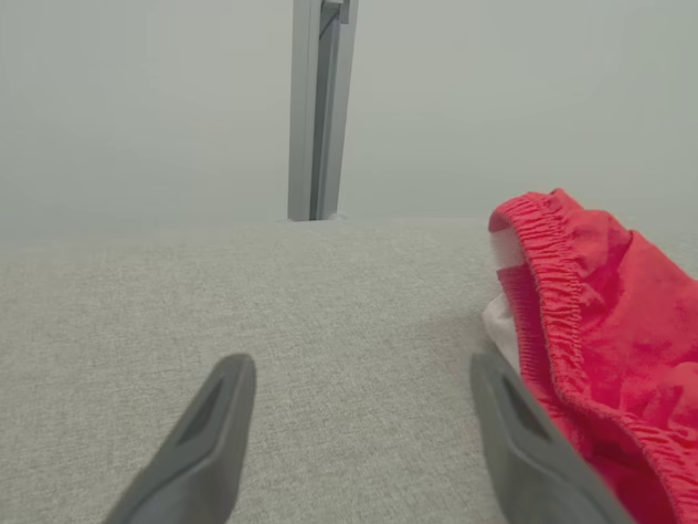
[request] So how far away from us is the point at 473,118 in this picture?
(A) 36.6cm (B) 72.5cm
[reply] (B)
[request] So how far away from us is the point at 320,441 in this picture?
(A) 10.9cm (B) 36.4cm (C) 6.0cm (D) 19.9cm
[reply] (D)
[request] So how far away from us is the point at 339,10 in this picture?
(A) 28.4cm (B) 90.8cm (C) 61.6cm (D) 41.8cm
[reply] (C)
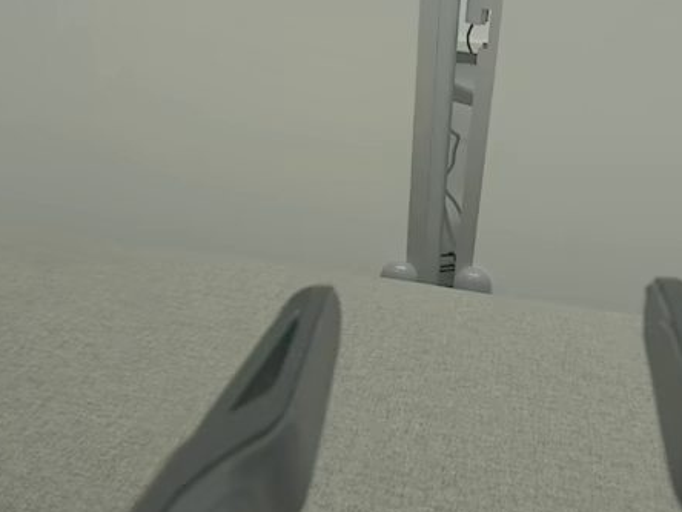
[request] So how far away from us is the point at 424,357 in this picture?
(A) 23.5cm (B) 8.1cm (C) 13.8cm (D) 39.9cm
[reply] (D)
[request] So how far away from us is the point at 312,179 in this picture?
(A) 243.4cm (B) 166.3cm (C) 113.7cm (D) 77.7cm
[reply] (D)
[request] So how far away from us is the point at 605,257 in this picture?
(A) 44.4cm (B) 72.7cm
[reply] (B)
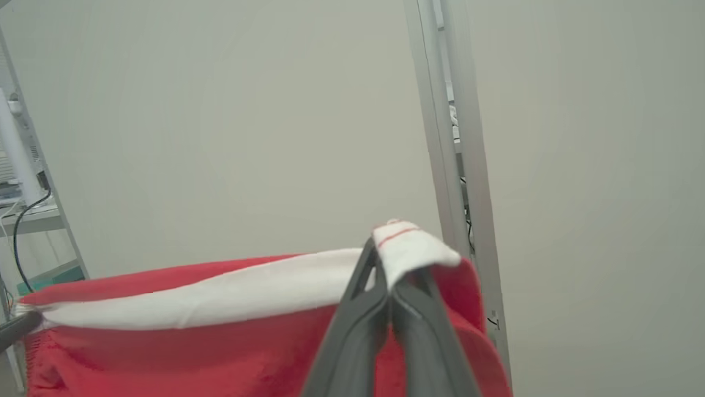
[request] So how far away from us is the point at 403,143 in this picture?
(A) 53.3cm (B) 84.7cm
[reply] (A)
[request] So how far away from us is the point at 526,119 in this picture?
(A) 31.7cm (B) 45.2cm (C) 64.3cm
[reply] (B)
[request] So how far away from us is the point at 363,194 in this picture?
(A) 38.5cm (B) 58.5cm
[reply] (B)
